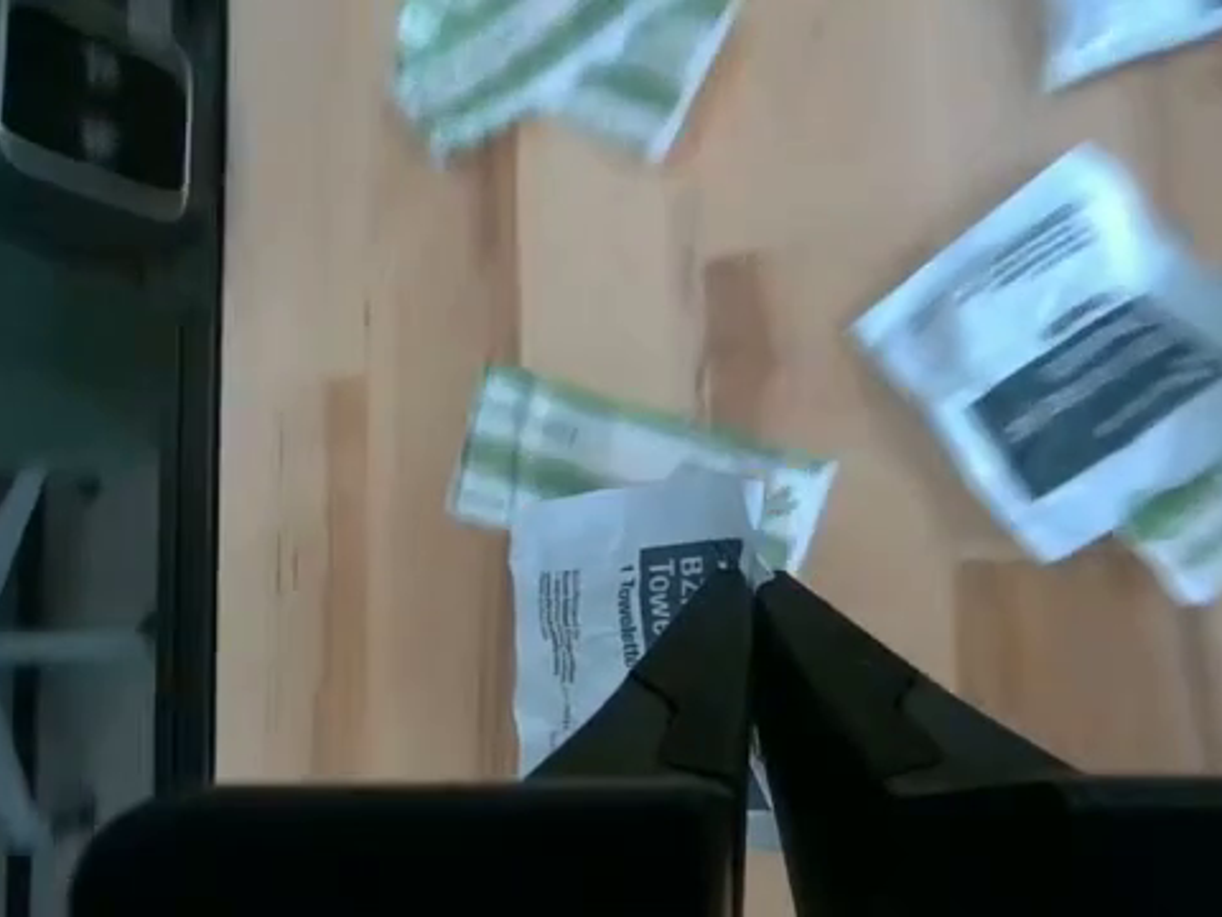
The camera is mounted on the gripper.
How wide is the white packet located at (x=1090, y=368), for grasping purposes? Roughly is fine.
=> About 2 inches.
